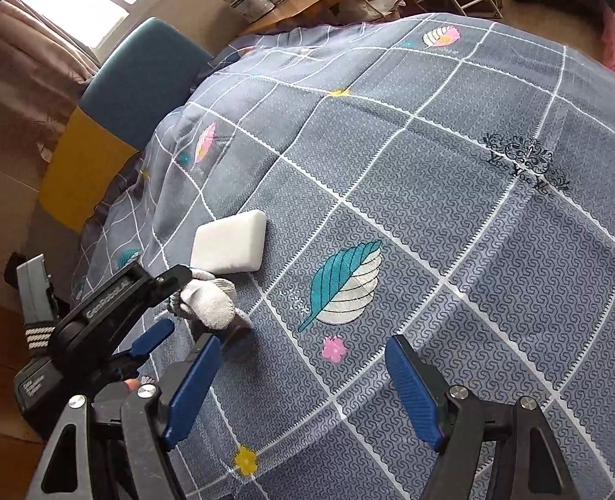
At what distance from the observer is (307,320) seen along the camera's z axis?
0.635 ft

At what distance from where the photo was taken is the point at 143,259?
1.439 ft

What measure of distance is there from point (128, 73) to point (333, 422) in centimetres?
95.3

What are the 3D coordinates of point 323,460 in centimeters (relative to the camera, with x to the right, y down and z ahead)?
(1.2, 14.4, 14.0)

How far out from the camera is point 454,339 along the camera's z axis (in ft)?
0.429

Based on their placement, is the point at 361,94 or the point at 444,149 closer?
the point at 444,149

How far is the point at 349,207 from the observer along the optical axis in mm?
209

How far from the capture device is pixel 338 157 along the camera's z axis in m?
0.235

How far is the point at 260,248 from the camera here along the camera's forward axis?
0.784ft

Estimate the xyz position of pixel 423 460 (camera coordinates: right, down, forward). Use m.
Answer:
(0.070, 0.122, 0.107)

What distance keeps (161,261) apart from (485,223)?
15.31 inches

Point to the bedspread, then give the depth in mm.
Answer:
(433, 223), 166 mm

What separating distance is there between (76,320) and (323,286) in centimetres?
17.2

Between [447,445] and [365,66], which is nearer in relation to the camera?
[447,445]

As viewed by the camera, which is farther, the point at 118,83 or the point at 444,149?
the point at 118,83

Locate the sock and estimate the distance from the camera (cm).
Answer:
[211, 303], 19.2 cm

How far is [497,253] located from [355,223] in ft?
0.352

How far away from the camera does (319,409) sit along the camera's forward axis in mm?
160

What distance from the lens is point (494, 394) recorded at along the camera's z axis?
104 millimetres
